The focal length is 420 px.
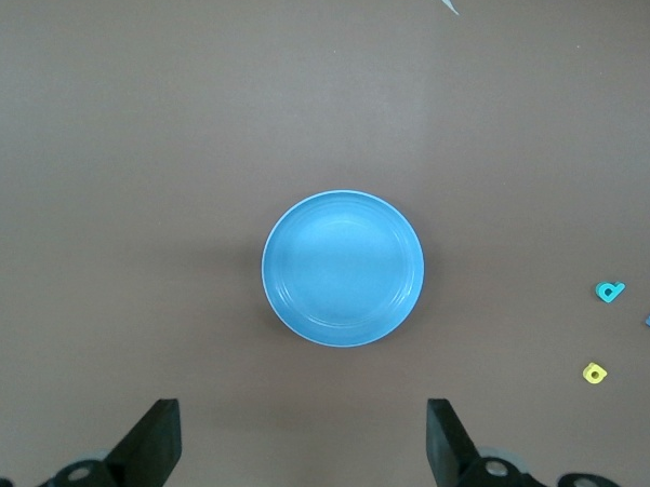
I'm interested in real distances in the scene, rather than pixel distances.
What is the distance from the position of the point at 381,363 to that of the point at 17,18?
0.60 m

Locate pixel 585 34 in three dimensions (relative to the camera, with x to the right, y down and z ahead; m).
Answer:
(0.303, -0.244, 0.483)

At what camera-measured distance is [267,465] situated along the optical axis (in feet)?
1.91

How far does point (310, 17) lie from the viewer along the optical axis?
0.48 m

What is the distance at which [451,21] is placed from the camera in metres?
0.48

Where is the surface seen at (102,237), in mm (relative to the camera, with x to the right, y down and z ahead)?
(-280, -8, 528)

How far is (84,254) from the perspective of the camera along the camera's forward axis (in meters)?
0.53

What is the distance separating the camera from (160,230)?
52.7 centimetres

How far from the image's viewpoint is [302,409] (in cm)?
56.7

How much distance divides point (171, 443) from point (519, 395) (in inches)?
21.40

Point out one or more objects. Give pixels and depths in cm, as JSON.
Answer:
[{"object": "blue plate", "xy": [344, 267], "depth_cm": 52.8}]

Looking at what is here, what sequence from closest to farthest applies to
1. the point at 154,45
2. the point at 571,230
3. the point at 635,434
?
the point at 154,45
the point at 571,230
the point at 635,434

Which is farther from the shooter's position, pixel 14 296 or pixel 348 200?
pixel 14 296

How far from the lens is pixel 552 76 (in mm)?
491

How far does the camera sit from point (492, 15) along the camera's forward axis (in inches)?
18.93

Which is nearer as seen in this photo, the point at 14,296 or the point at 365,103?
the point at 365,103

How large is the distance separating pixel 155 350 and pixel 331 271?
0.26m

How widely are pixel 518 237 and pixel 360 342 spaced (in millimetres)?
240
